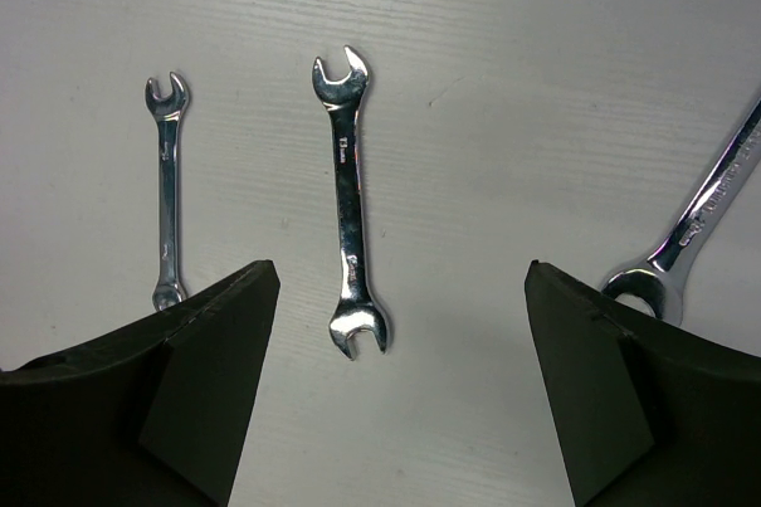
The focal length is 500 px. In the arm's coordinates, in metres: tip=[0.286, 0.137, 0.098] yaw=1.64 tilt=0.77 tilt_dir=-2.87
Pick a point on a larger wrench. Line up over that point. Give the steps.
Larger wrench: pixel (730, 180)
Spot straight below the gripper: (439, 225)
Offset right in the image: about 0.127 m
Offset up in the image: about 0.022 m
Image right, in the arm's axes = (cos(yaw), sin(yaw)) = (cos(1.64), sin(1.64)) = (-0.069, 0.998)
Image up, in the arm's axes = (-sin(yaw), cos(yaw)) = (-0.998, -0.069)
Move = offset right * image right + offset up * image up = 0.127 * (-0.069, 0.998) + 0.022 * (-0.998, -0.069) = (-0.031, 0.125) m
Target = tip + move = (0.286, 0.137) + (-0.031, 0.125) = (0.255, 0.262) m
Distance to move = sqrt((-0.031)^2 + 0.125^2) = 0.129 m
Already lined up (within 0.02 m)? 0.129 >= 0.02, so no
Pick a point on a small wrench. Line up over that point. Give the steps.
Small wrench: pixel (166, 186)
Spot straight below the gripper: (439, 225)
Offset right in the image: about -0.150 m
Offset up in the image: about 0.017 m
Image right, in the arm's axes = (cos(yaw), sin(yaw)) = (cos(1.64), sin(1.64)) = (-0.069, 0.998)
Image up, in the arm's axes = (-sin(yaw), cos(yaw)) = (-0.998, -0.069)
Move = offset right * image right + offset up * image up = -0.150 * (-0.069, 0.998) + 0.017 * (-0.998, -0.069) = (-0.007, -0.151) m
Target = tip + move = (0.286, 0.137) + (-0.007, -0.151) = (0.279, -0.014) m
Distance to move = sqrt((-0.007)^2 + (-0.151)^2) = 0.151 m
Already lined up (within 0.02 m)? 0.151 >= 0.02, so no
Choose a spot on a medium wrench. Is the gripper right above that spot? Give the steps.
Medium wrench: pixel (349, 199)
Spot straight below the gripper: (439, 225)
Offset right in the image: about -0.045 m
Offset up in the image: about 0.012 m
Image right, in the arm's axes = (cos(yaw), sin(yaw)) = (cos(1.64), sin(1.64)) = (-0.069, 0.998)
Image up, in the arm's axes = (-sin(yaw), cos(yaw)) = (-0.998, -0.069)
Move = offset right * image right + offset up * image up = -0.045 * (-0.069, 0.998) + 0.012 * (-0.998, -0.069) = (-0.009, -0.046) m
Target = tip + move = (0.286, 0.137) + (-0.009, -0.046) = (0.277, 0.091) m
Distance to move = sqrt((-0.009)^2 + (-0.046)^2) = 0.047 m
Lined up (within 0.02 m)? 0.047 >= 0.02, so no
